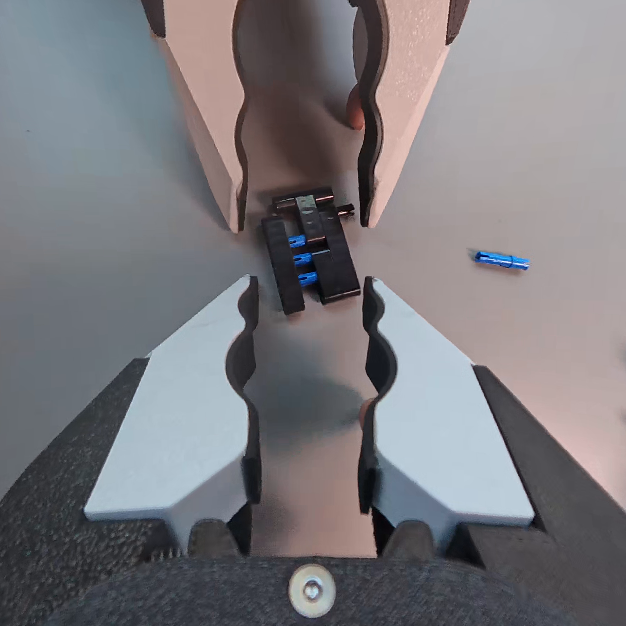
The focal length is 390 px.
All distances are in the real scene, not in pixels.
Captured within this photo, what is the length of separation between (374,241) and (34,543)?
0.145 metres

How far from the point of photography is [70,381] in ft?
0.454

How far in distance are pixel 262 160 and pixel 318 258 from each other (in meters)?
0.049

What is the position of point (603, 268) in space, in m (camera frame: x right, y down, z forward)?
(0.141, -0.022, 0.188)

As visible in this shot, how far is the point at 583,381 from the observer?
0.177 meters

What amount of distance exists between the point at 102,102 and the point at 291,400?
5.45 inches

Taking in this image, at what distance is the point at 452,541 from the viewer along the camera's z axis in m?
0.065

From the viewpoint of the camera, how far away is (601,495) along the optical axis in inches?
2.53

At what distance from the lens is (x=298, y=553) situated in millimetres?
144

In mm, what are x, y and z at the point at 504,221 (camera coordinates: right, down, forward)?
(89, -43, 182)

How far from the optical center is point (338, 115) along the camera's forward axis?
17.4cm

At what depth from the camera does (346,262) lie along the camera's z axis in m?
0.156

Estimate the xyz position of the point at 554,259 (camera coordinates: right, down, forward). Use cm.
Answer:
(11.4, -2.6, 18.4)

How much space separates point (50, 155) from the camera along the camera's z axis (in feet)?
0.486

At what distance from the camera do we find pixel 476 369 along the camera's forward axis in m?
0.091
